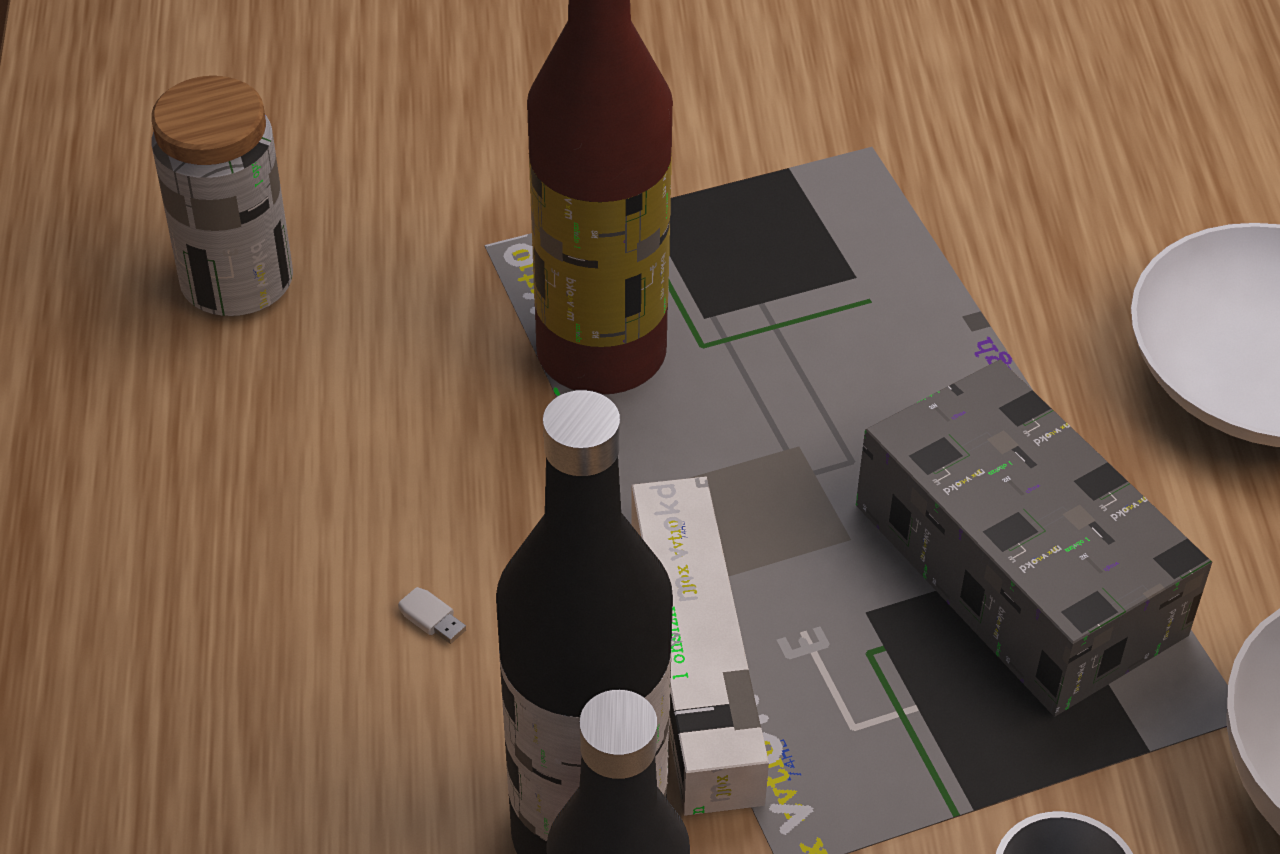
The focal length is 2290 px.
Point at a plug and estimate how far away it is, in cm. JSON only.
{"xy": [431, 615], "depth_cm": 119.6}
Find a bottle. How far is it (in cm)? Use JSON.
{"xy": [577, 617], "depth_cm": 94.6}
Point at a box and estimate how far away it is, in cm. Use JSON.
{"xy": [703, 653], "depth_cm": 114.0}
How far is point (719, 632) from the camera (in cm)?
114.9
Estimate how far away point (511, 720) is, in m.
1.019
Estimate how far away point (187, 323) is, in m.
1.344
